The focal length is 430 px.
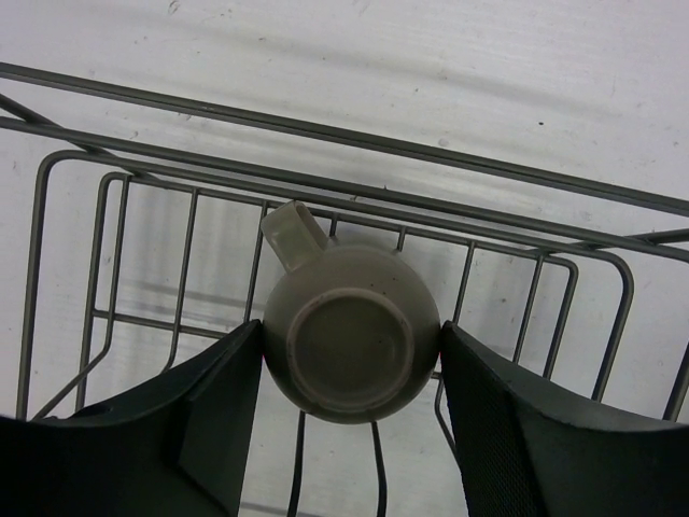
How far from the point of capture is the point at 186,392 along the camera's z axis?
8.3 cm

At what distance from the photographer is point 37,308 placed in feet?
0.690

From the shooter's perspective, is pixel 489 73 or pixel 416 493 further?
pixel 416 493

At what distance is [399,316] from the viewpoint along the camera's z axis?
12.8 cm

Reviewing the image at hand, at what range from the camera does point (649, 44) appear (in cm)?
19.1

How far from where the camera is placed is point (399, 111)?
0.644 ft

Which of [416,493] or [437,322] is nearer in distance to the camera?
[437,322]

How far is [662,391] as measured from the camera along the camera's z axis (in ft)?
0.704

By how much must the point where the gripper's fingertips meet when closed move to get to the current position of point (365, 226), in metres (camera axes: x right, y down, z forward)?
(0.007, -0.036, 0.053)

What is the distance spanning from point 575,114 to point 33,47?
0.827 feet

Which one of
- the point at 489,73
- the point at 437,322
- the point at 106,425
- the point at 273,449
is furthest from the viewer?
the point at 273,449

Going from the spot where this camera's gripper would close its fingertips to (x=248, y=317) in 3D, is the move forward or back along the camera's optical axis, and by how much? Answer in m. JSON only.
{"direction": "forward", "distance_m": 0.057}

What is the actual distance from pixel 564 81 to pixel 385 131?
0.281 ft

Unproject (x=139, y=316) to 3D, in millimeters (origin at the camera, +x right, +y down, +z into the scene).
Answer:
(-107, 25, 211)

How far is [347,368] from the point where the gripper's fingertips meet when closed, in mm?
24

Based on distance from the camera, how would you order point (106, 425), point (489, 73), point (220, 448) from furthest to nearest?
1. point (489, 73)
2. point (220, 448)
3. point (106, 425)

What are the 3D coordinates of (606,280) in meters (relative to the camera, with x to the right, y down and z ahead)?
(0.125, 0.008, 0.206)

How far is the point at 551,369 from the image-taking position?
209 mm

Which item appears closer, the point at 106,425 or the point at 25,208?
the point at 106,425

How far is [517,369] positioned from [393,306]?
0.041 metres

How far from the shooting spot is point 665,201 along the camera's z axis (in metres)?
0.095

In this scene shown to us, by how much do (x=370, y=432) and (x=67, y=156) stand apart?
181mm

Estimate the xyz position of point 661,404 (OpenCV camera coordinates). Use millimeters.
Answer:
(159, 72, 215)

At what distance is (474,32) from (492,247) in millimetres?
99

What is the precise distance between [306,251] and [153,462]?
82mm

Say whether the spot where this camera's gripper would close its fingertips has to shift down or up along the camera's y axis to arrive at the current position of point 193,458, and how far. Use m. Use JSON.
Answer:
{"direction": "down", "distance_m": 0.020}

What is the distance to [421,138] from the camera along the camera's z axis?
19.8 centimetres
